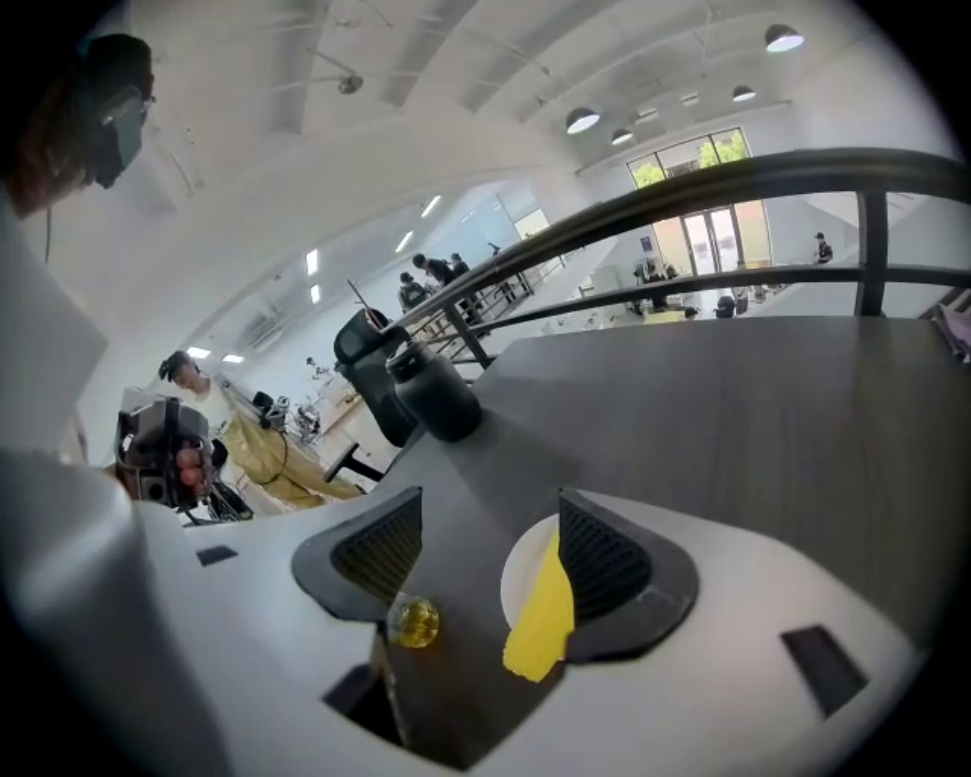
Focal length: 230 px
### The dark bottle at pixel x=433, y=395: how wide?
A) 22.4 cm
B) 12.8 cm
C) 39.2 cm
B) 12.8 cm

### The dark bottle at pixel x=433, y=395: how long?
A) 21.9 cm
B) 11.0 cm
A) 21.9 cm

